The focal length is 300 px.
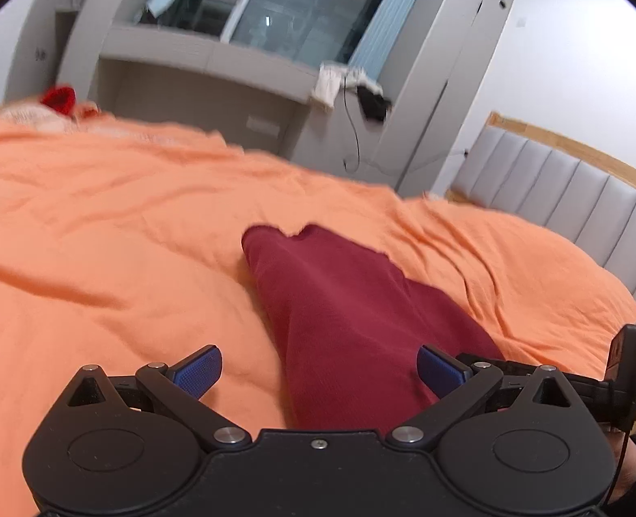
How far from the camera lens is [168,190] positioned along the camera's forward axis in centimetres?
33.1

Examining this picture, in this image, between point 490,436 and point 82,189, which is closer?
point 490,436

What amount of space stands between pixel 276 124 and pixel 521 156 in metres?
1.644

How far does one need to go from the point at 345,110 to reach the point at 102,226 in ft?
5.572

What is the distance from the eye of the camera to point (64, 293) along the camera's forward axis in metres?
0.148

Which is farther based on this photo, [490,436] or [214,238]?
[214,238]

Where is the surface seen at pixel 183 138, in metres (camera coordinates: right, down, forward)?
(-0.474, -0.429, 0.947)

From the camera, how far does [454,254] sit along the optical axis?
0.481m

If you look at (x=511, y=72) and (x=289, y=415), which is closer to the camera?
(x=289, y=415)

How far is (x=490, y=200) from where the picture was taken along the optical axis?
4.176 ft

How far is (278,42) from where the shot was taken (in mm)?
2049

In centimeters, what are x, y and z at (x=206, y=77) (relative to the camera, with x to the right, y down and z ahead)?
(-77.9, -128.0, 176.5)

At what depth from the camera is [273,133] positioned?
2109 mm

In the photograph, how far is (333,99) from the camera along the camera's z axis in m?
1.537

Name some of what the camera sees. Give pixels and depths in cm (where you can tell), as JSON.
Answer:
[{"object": "orange bedcover", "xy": [113, 238], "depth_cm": 22.2}, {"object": "padded headboard", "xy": [559, 189], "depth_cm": 93.9}, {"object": "dark red knit garment", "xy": [340, 303]}]

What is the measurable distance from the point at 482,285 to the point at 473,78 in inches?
80.06

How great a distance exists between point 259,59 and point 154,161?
138.1 cm

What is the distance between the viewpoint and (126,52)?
1155 mm
